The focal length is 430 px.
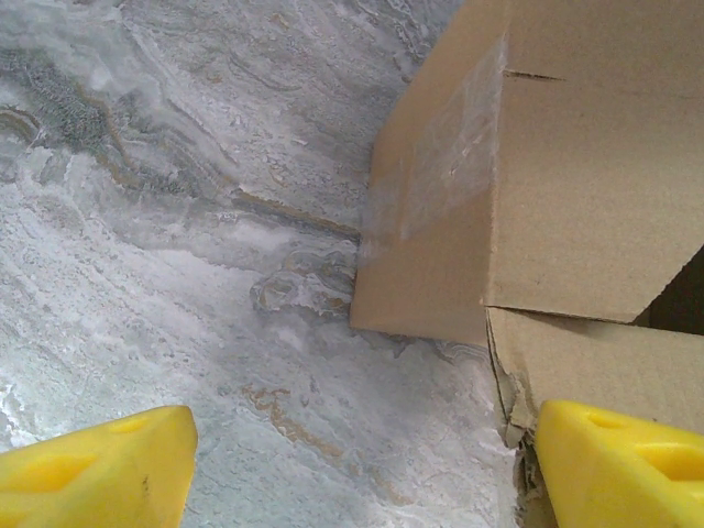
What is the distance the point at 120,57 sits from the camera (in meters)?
0.26

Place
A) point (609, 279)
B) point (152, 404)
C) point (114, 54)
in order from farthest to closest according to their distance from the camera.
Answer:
point (114, 54), point (152, 404), point (609, 279)

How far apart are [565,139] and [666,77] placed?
0.04 meters

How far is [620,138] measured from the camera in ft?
0.39

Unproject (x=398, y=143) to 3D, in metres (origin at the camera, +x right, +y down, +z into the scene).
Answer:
(0.022, -0.065, 0.232)

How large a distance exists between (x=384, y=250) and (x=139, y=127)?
0.17 metres

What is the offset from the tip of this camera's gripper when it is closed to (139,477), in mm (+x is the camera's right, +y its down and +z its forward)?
(-38, 1, -21)

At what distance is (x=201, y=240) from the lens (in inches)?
10.19

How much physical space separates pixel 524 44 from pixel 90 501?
15.0 cm

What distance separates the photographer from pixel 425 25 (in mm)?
320

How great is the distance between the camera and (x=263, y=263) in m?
0.27

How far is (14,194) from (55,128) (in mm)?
44

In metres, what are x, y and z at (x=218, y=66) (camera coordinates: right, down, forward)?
(-0.090, -0.128, 0.277)

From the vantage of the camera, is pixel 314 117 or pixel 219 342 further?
pixel 314 117

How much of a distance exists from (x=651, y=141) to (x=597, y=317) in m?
0.05

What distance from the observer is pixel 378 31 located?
12.18 inches

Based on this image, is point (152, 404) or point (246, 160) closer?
point (152, 404)

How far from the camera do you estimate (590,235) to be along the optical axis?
4.50 inches

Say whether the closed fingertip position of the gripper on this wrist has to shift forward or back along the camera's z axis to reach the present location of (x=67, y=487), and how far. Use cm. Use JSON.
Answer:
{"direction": "back", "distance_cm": 3.3}

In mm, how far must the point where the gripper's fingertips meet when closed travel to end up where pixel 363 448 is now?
187

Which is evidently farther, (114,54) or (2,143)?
(114,54)

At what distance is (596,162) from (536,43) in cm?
4.2

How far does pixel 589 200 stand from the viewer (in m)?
0.12

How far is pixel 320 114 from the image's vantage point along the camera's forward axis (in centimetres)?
28.9

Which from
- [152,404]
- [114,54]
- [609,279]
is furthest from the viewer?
[114,54]

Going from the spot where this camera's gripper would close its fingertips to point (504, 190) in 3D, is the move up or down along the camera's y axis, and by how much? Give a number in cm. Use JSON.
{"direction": "up", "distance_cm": 5.6}

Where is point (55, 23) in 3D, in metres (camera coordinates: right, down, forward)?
(-0.182, -0.145, 0.257)
